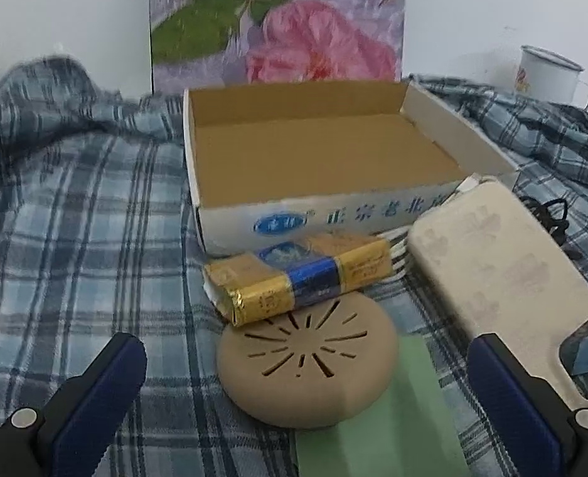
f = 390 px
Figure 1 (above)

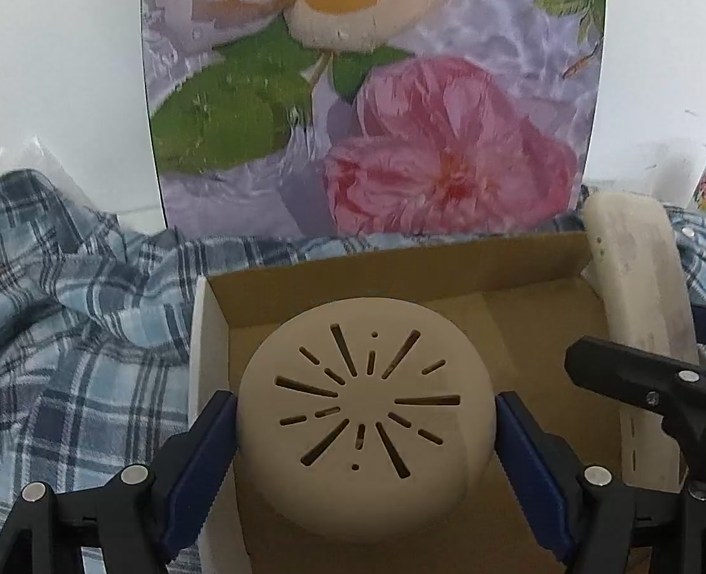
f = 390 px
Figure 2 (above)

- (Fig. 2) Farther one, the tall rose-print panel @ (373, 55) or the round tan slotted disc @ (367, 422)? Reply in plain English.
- The tall rose-print panel, by depth.
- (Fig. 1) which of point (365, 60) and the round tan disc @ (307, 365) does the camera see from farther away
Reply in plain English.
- point (365, 60)
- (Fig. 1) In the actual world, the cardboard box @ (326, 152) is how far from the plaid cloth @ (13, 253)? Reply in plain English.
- The distance is about 25.9 cm.
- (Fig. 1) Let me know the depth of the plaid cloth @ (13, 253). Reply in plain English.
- 20.9 cm, roughly.
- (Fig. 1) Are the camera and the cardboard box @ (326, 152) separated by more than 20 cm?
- yes
